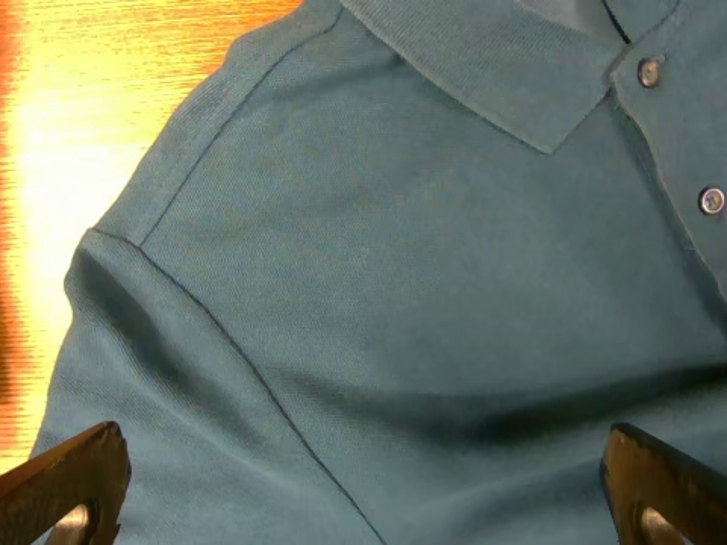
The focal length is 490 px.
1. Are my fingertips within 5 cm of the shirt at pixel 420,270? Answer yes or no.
No.
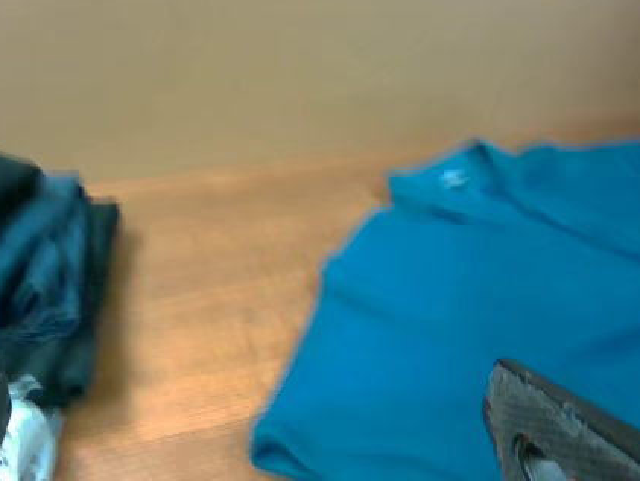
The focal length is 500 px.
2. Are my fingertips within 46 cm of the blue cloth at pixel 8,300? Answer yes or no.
Yes.
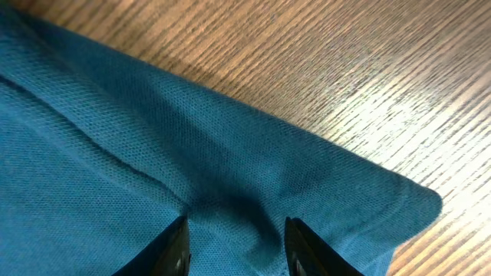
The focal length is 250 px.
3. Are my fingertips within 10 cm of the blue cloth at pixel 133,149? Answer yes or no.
Yes.
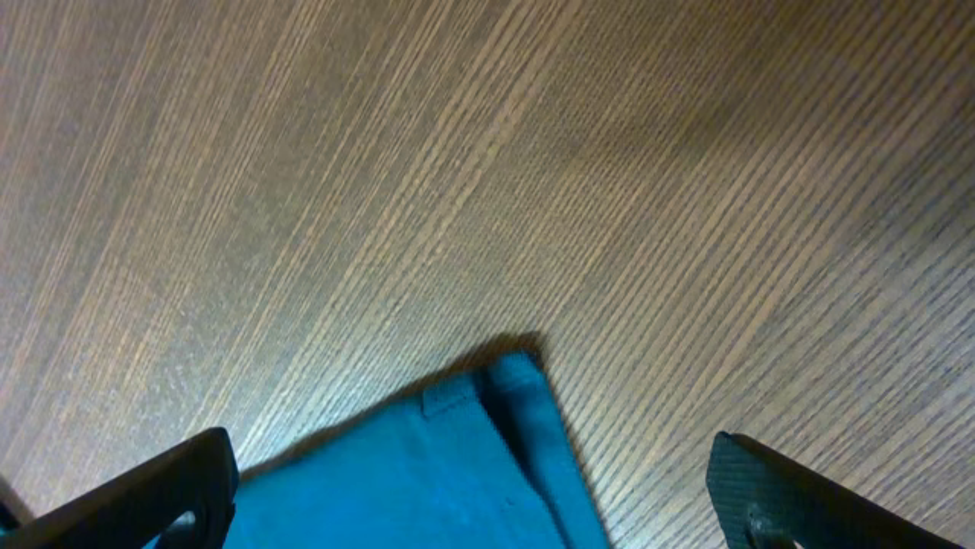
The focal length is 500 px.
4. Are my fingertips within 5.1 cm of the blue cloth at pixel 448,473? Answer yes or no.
No.
